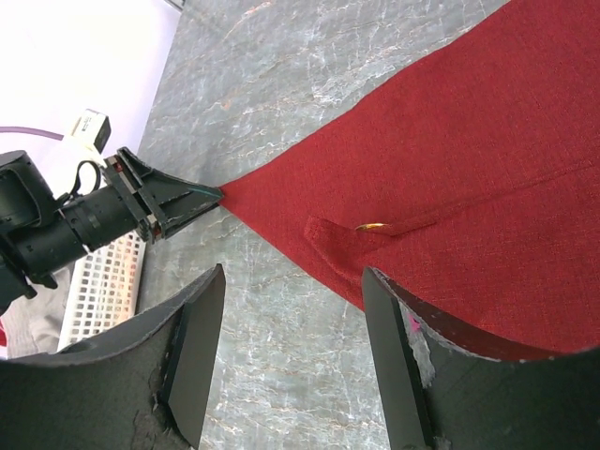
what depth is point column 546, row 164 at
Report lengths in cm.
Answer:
23.4
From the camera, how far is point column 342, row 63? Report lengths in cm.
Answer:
38.4
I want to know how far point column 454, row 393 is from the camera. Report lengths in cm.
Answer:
6.6
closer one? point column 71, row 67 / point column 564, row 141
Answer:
point column 564, row 141
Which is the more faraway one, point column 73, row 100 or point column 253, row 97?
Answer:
point column 73, row 100
